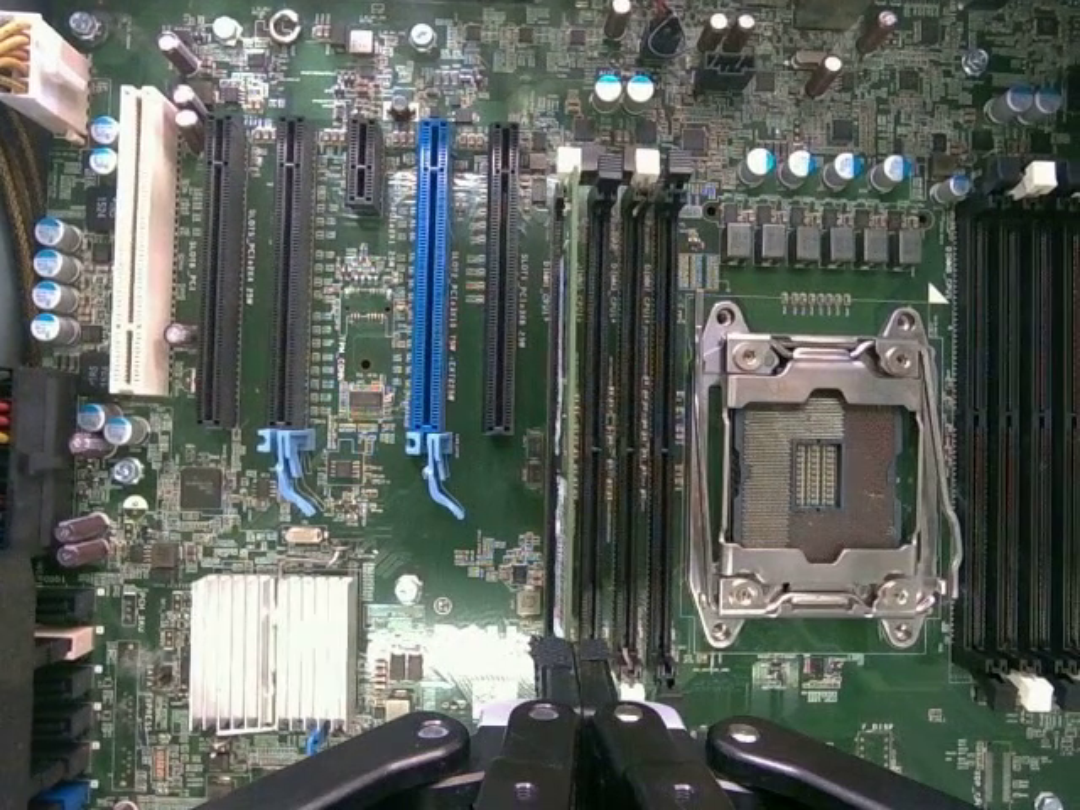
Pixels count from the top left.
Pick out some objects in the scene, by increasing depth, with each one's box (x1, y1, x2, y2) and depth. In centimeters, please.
white PCI slot: [110, 86, 177, 397]; 18.4 cm
cylindrical capacitor: [30, 312, 81, 346]; 18.8 cm
cylindrical capacitor: [32, 280, 79, 314]; 18.8 cm
blue PCIe slot: [405, 118, 464, 520]; 18.8 cm
cylindrical capacitor: [159, 30, 201, 78]; 18.8 cm
cylindrical capacitor: [34, 216, 83, 253]; 18.8 cm
cylindrical capacitor: [103, 415, 150, 446]; 18.9 cm
cylindrical capacitor: [56, 538, 110, 569]; 18.9 cm
cylindrical capacitor: [54, 511, 111, 543]; 19.1 cm
black PCIe slot: [268, 116, 316, 425]; 19.2 cm
black PCIe slot: [197, 113, 246, 429]; 19.2 cm
cylindrical capacitor: [591, 74, 623, 113]; 19.5 cm
black PCIe slot: [481, 123, 520, 435]; 19.6 cm
cylindrical capacitor: [856, 10, 899, 54]; 19.6 cm
cylindrical capacitor: [805, 54, 844, 98]; 19.6 cm
cylindrical capacitor: [737, 147, 775, 187]; 19.7 cm
cylindrical capacitor: [869, 155, 910, 194]; 19.8 cm
cylindrical capacitor: [984, 84, 1034, 125]; 19.9 cm
cylindrical capacitor: [1018, 88, 1063, 125]; 20.1 cm

